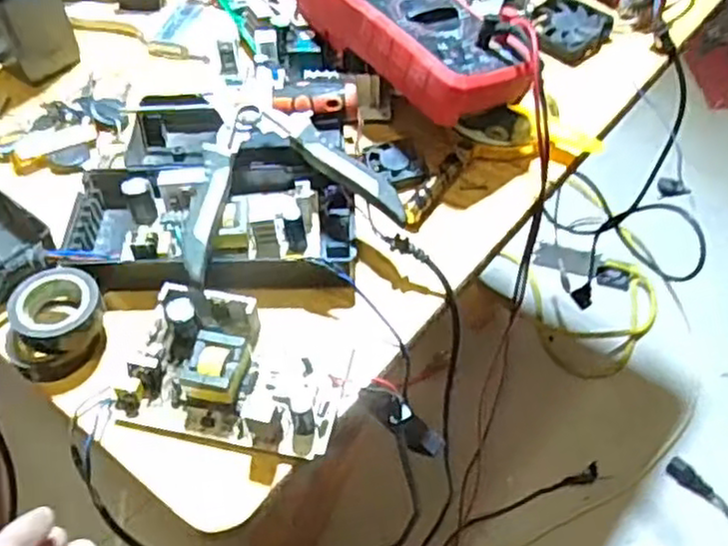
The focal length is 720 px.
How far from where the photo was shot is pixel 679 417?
0.986 metres

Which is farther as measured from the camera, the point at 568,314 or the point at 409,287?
the point at 568,314

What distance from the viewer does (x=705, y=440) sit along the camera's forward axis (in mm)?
958

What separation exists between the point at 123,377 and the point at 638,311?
909mm

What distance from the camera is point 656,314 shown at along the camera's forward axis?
1.102 metres

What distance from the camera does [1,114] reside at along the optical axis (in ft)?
1.814

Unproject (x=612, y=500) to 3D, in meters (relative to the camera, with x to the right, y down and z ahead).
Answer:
(0.317, 0.291, 0.915)

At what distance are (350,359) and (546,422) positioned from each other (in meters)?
0.643

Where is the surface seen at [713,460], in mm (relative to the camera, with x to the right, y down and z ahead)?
(458, 246, 944)

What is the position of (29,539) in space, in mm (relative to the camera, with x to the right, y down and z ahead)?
(-178, 142, 375)

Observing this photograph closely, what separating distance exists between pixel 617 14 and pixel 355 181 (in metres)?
0.333

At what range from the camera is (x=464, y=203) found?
1.631ft

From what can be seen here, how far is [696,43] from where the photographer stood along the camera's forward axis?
1.499 meters

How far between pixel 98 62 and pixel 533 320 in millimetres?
727

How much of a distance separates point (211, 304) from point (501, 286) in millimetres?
749

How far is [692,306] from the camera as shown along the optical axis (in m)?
1.083

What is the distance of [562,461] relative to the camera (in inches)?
37.30

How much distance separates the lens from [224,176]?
439 millimetres

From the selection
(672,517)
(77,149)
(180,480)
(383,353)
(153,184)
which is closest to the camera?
(180,480)

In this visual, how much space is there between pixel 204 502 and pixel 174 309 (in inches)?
4.23

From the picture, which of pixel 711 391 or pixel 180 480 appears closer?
pixel 180 480

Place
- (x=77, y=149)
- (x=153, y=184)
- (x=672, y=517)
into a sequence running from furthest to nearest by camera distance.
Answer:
(x=672, y=517), (x=77, y=149), (x=153, y=184)

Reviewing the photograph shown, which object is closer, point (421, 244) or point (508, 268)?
point (421, 244)
